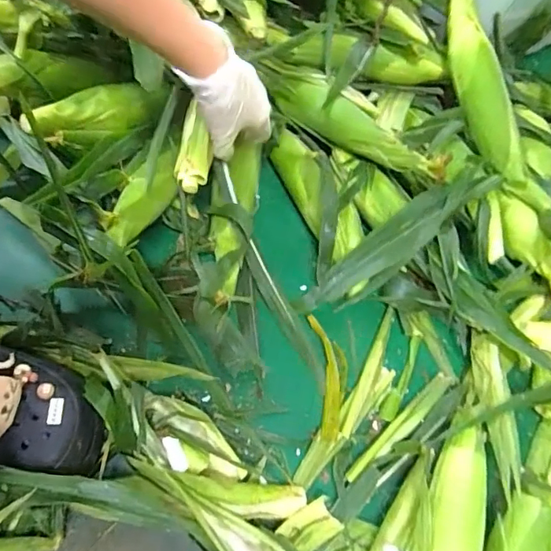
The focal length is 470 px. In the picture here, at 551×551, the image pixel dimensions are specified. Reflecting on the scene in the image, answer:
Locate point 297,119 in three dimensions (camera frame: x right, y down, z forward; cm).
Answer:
(2.8, -21.5, 65.2)

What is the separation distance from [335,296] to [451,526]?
254 mm

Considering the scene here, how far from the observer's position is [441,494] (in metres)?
0.47

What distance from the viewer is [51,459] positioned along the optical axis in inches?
16.18

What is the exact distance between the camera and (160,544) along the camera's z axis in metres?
0.42

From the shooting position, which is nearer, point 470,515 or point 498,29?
point 470,515

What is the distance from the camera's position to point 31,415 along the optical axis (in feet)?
1.38

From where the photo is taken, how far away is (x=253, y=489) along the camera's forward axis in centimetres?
45.0

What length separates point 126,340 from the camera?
53.1 centimetres

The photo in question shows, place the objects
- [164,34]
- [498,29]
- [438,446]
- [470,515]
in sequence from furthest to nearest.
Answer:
[498,29], [438,446], [470,515], [164,34]

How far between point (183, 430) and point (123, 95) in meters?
0.39

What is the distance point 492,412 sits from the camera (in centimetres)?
51.9

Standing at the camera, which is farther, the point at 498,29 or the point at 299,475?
the point at 498,29

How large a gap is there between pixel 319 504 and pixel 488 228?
36.4 cm

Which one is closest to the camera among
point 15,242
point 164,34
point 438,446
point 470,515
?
point 164,34

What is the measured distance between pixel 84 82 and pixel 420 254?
44.9 centimetres

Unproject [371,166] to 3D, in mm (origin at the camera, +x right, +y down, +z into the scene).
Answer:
(120, -139, 611)

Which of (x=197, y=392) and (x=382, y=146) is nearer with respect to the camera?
(x=197, y=392)

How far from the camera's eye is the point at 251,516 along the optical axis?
44.7 cm

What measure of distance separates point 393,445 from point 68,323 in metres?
0.38

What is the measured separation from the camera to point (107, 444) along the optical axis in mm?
467

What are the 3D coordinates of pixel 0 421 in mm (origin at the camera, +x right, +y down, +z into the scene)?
(-232, 122, 385)

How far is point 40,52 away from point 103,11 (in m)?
0.23
